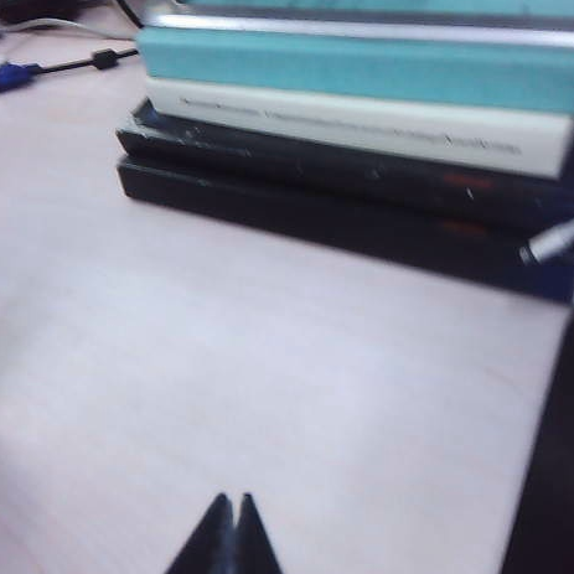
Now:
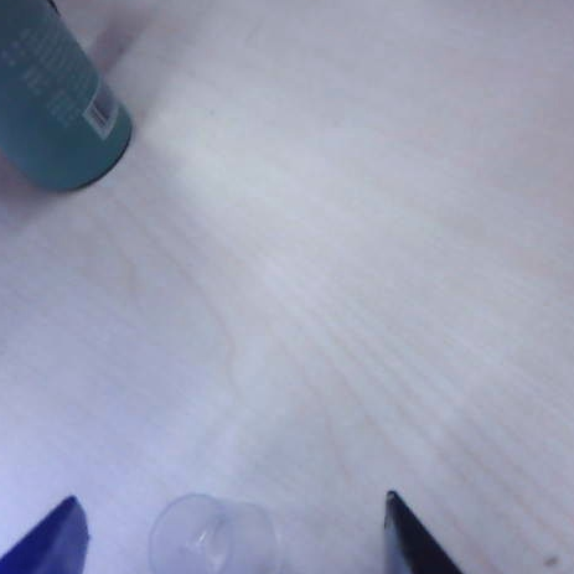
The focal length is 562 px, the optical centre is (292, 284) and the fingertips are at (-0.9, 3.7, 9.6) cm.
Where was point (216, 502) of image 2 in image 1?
out of view
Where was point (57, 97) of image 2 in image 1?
out of view
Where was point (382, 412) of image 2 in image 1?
out of view
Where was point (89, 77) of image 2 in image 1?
out of view
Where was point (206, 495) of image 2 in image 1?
out of view
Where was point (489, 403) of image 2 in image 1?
out of view
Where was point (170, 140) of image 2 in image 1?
[9, 429]
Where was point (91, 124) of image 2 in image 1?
out of view
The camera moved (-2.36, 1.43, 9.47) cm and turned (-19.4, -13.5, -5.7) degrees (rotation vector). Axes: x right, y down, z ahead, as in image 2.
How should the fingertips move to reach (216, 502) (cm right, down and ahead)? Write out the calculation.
Match in image 1: out of view, so can't triangulate
Estimated depth ≈ 14.6 cm
Right of the camera = (x − centre x) × depth / focal length = (216 − 292) × 14.6 / 562 = -2.0 cm
Down from the camera = (y − centre y) × depth / focal length = (502 − 284) × 14.6 / 562 = 5.7 cm
From the fingertips = (right, down, depth) − fingertips = (-2.0, 5.7, 14.6) − (-0.9, 3.7, 9.6) = (-1.1, 2.0, 5.0) cm
Would closing now pinch that exact spot? no
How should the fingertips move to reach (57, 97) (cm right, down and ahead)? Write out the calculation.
Match in image 1: out of view, so can't triangulate
Estimated depth ≈ 18.2 cm
Right of the camera = (x − centre x) × depth / focal length = (57 − 292) × 18.2 / 562 = -7.6 cm
Down from the camera = (y − centre y) × depth / focal length = (97 − 284) × 18.2 / 562 = -6.1 cm
From the fingertips = (right, down, depth) − fingertips = (-7.6, -6.1, 18.2) − (-0.9, 3.7, 9.6) = (-6.7, -9.8, 8.6) cm
Would closing now pinch that exact spot? no
